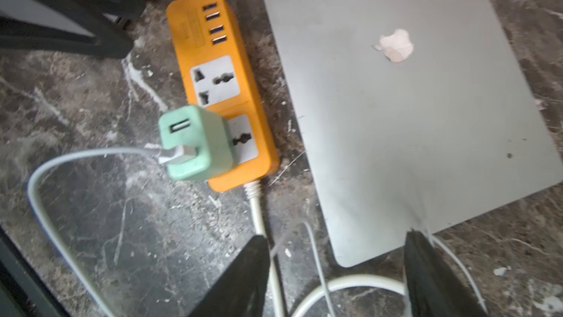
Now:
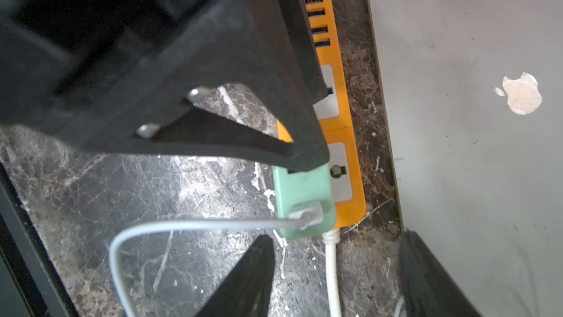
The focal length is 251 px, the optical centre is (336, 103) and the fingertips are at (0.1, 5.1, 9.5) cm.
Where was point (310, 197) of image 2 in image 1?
[183, 143]
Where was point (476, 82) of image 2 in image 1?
[358, 44]
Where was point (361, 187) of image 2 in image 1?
[264, 145]
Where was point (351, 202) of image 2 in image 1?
[258, 159]
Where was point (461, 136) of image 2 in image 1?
[350, 88]
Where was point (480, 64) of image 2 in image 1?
[360, 28]
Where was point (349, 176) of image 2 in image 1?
[254, 139]
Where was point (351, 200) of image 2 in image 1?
[257, 157]
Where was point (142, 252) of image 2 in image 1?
[101, 234]
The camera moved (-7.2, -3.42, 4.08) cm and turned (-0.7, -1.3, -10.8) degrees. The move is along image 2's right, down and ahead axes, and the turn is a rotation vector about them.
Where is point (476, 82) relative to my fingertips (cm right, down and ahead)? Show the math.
Match in image 1: (358, 44)
Lens distortion: small
With the camera's turn undone = (358, 44) rotated by (0.7, 1.3, 10.8) degrees = (375, 46)
Disparity in x = 375 - 476 = -101 px
Pixels from centre = 375 - 336 = 39 px
Depth = (focal length * move right - pixels from centre * move ahead) / disparity = (251 * (-7.2) - 39 * 4.08) / (-101) = (-1807.2 - 159.12) / (-101) = -1966.32 / (-101) = 19.5 cm
Right of the camera = (x - centre x) * depth / focal length = (476 - 336) * 19.5 / 251 = 10.9 cm
Down from the camera = (y - centre y) * depth / focal length = (82 - 103) * 19.5 / 251 = -1.6 cm
Offset = (right, down, depth) - fingertips = (10.9, -1.6, 19.5) - (0.1, 5.1, 9.5) = (10.8, -6.7, 10.0) cm
Between the fingers? no
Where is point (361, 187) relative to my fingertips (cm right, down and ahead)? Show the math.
Match in image 1: (264, 145)
Lens distortion: small
With the camera's turn undone = (264, 145) rotated by (0.7, 1.3, 10.8) degrees = (264, 128)
Disparity in x = 264 - 361 = -97 px
Pixels from centre = 264 - 336 = -72 px
Depth = (focal length * move right - pixels from centre * move ahead) / disparity = (251 * (-7.2) - (-72) * 4.08) / (-97) = (-1807.2 - (-293.76)) / (-97) = -1513.44 / (-97) = 15.6 cm
Right of the camera: about 1.6 cm
Down from the camera: about 4.9 cm
Offset = (right, down, depth) - fingertips = (1.6, 4.9, 15.6) - (0.1, 5.1, 9.5) = (1.5, -0.2, 6.1) cm
Between the fingers? no
